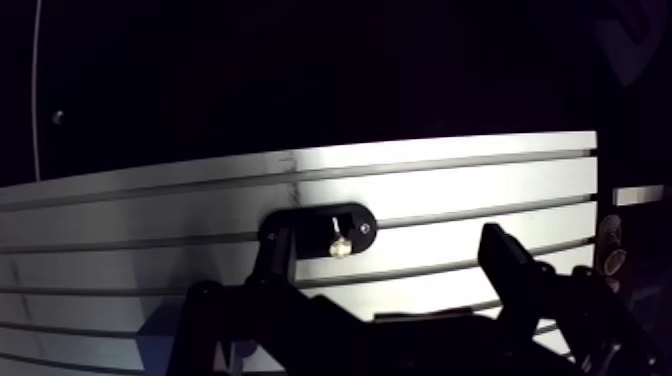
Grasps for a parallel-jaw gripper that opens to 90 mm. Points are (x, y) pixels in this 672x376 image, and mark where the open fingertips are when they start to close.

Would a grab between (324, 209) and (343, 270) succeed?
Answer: Yes

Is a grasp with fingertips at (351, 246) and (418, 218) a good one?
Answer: No

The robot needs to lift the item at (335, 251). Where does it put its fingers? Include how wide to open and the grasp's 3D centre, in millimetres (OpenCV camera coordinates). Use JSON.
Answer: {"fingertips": [[311, 251], [360, 225]], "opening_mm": 46, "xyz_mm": [12, 39, 317]}

